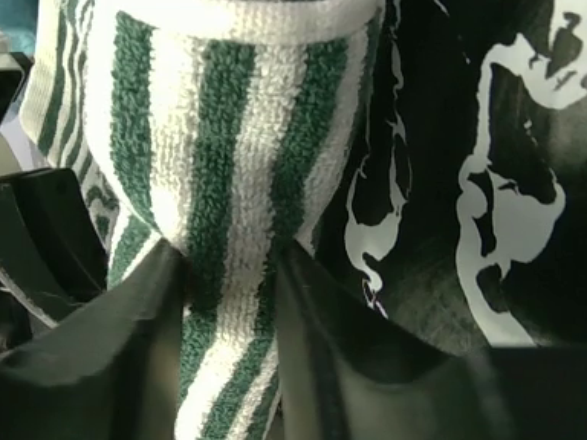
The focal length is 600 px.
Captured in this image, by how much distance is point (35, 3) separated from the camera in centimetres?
42.7

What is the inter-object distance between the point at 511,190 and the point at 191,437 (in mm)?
118

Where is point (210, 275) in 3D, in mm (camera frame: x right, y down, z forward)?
(-18, 12, 132)

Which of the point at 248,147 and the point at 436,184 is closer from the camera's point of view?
the point at 248,147

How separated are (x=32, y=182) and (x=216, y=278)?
14.0 cm

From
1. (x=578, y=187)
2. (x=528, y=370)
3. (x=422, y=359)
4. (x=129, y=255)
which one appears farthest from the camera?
(x=129, y=255)

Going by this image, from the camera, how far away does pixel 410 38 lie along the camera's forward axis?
12.5 cm

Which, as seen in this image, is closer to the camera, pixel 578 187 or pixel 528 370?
pixel 528 370

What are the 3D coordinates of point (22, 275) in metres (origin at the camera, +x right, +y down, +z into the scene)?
(-0.101, 0.021, 0.216)

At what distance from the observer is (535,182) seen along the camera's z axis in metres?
0.11

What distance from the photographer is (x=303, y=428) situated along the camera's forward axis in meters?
0.09

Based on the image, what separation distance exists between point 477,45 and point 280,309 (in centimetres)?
6.3

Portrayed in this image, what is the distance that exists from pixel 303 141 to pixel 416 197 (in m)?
0.04

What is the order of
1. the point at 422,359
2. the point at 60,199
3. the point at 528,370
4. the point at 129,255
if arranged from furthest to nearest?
the point at 60,199, the point at 129,255, the point at 422,359, the point at 528,370

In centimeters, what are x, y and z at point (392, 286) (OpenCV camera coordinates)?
(2.4, 1.6, 15.4)

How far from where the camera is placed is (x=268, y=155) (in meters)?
0.11

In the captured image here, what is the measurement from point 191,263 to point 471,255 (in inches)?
2.30

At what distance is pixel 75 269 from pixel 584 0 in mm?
203

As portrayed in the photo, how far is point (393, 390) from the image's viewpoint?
0.04m

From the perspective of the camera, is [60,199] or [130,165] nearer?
[130,165]

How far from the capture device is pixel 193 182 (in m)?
0.11

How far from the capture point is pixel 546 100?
0.10 meters

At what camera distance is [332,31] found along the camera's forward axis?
3.92 inches
